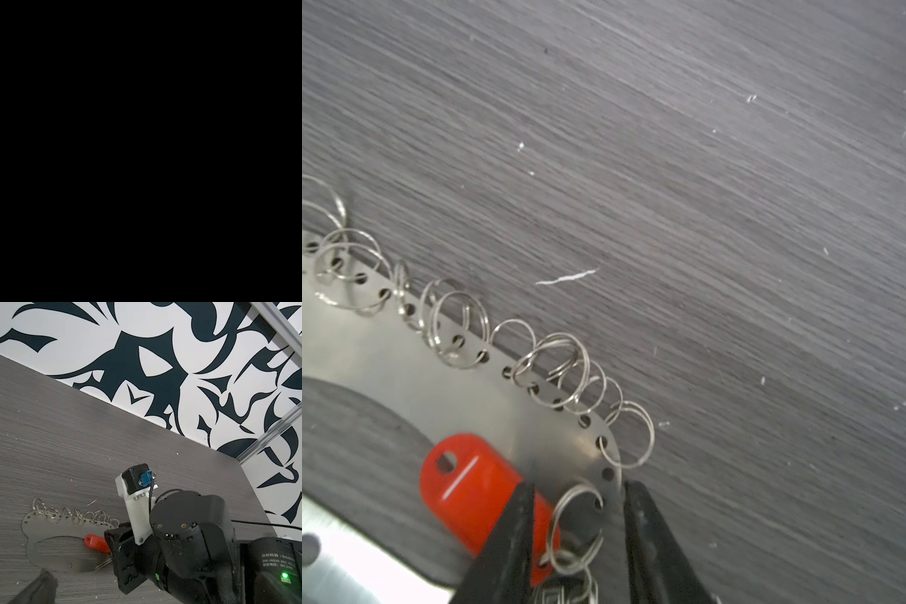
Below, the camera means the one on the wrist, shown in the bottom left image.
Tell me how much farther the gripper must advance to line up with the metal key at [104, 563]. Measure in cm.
That'd be 17.6 centimeters.
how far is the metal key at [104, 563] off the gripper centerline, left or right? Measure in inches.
Just about 3.0 inches left.
